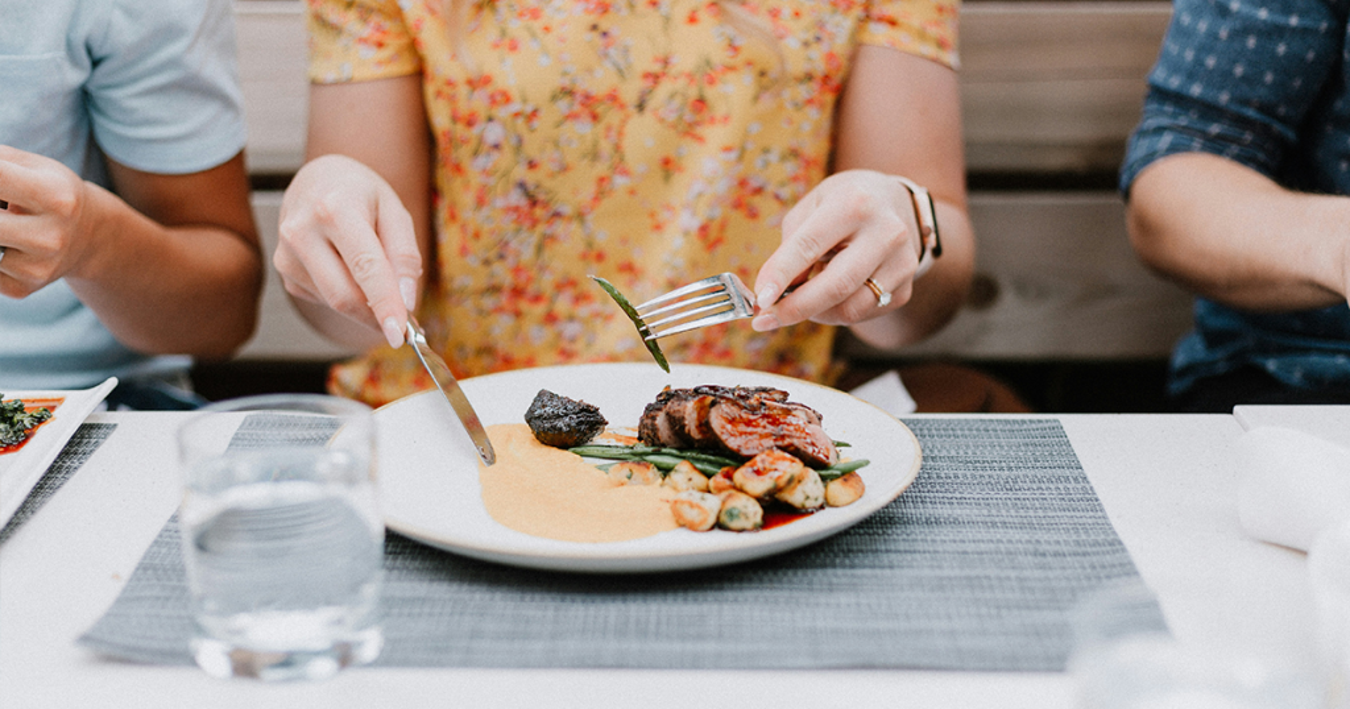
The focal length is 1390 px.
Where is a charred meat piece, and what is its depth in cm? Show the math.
Pixel: (736, 423)
Endpoints: (642, 413), (833, 442)
Span in the image = √((833 − 642)² + (442 − 413)²) = 193 px
Physical span ≈ 9.4 cm
Distance from the camera = focal length × physical span ÷ span in the image = 1390 × 9.4 ÷ 193 = 67.7 cm
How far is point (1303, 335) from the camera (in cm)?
100.2
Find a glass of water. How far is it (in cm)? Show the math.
Pixel: (281, 535)
Endpoints: (276, 394), (289, 678)
Span in the image = √((289 − 276)² + (678 − 394)²) = 284 px
Physical span ≈ 10.8 cm
Distance from the camera = focal length × physical span ÷ span in the image = 1390 × 10.8 ÷ 284 = 52.9 cm
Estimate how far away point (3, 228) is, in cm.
75.7
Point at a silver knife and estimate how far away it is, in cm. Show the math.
Pixel: (451, 390)
Endpoints: (408, 315), (495, 461)
Span in the image = √((495 − 408)² + (461 − 315)²) = 170 px
Physical span ≈ 8.8 cm
Distance from the camera = focal length × physical span ÷ span in the image = 1390 × 8.8 ÷ 170 = 72.0 cm
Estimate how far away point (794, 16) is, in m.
0.977
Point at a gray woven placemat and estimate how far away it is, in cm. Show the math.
Pixel: (762, 613)
Endpoints: (90, 646), (1118, 548)
Span in the image = √((1118 − 90)² + (646 − 548)²) = 1033 px
Physical span ≈ 43.7 cm
Distance from the camera = focal length × physical span ÷ span in the image = 1390 × 43.7 ÷ 1033 = 58.8 cm
